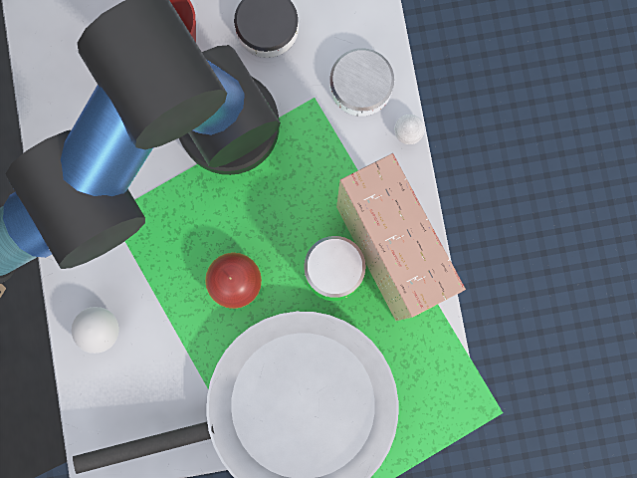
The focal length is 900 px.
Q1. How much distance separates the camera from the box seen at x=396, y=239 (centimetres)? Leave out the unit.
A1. 97.9

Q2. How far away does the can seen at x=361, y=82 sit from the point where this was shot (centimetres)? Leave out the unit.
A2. 117.8

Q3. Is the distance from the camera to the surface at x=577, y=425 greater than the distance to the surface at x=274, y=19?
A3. Yes

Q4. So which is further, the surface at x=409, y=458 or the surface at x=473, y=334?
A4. surface at x=473, y=334

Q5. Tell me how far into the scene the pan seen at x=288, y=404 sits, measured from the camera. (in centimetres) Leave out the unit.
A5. 116.2

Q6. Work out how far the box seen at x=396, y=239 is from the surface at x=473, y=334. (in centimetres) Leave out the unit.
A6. 112.9

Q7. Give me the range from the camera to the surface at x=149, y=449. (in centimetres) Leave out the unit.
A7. 110.4

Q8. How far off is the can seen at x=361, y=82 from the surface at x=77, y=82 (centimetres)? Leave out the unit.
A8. 38.4

